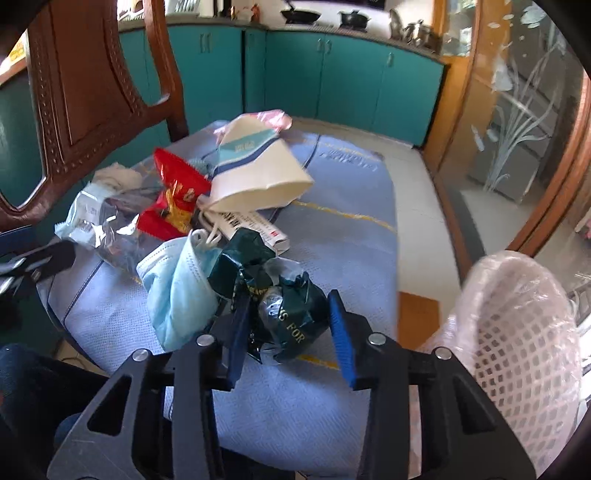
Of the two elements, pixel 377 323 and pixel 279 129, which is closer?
pixel 377 323

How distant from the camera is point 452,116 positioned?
0.935m

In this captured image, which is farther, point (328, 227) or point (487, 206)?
point (487, 206)

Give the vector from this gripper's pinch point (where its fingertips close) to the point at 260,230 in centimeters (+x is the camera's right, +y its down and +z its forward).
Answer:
(-2.8, -4.4, 6.2)

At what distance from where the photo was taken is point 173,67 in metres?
0.292

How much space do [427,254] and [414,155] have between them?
96.5 centimetres

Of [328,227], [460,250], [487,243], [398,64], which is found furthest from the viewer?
[398,64]

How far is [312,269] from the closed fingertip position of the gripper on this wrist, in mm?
66

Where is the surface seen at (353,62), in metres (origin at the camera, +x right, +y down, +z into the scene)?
(0.411, -1.183, 1.144)

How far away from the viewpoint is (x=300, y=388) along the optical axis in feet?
0.412

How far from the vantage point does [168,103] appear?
316 mm

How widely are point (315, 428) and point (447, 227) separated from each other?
3.605ft

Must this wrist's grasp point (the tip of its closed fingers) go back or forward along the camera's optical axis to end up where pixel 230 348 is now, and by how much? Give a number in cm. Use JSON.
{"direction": "back", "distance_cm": 5.6}

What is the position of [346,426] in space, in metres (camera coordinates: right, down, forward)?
(0.035, 0.120, 0.106)

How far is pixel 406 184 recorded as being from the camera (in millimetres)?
1121

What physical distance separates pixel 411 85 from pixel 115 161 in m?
1.703

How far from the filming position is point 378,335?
0.253 feet

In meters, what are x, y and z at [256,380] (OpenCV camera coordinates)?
(-0.024, 0.093, 0.128)

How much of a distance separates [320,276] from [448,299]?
0.729m

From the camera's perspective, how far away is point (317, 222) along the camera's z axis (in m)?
0.232

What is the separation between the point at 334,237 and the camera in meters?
0.218

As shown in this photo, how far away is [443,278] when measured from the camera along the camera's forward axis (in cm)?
71.3

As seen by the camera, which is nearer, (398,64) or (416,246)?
(416,246)

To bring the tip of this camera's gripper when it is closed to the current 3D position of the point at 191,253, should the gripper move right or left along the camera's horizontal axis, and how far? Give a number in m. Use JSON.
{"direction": "left", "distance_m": 0.059}

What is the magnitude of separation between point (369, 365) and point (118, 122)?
0.399 metres

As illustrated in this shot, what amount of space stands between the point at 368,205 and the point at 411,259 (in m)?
0.643

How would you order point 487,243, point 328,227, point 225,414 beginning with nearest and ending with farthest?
point 225,414 → point 328,227 → point 487,243
